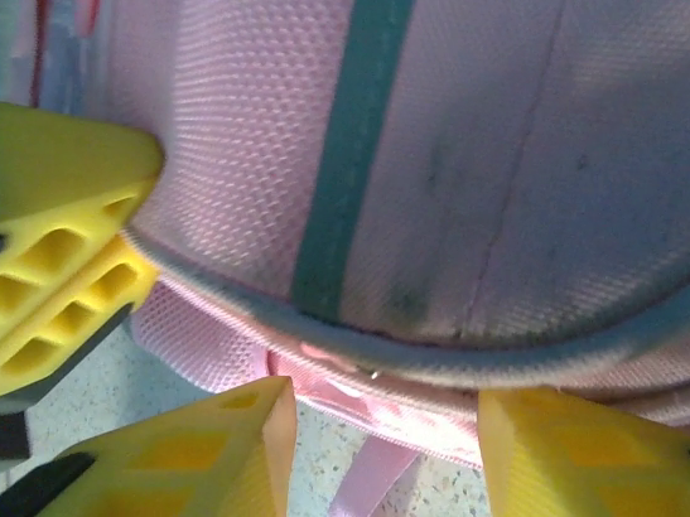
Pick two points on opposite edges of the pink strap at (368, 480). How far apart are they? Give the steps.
True span ≈ 1.9 cm
Edge pixels: (349, 468), (386, 492)
Span in the image = √((386 - 349)² + (492 - 468)²) = 44 px
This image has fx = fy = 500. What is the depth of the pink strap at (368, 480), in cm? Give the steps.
Depth = focal length × true span / span in the image = 500 × 1.9 / 44 = 21.6 cm
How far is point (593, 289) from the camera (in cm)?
7.1
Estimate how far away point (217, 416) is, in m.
0.074
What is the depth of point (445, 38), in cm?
7.5
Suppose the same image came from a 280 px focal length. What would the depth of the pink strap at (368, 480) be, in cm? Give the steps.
Depth = focal length × true span / span in the image = 280 × 1.9 / 44 = 12.1 cm
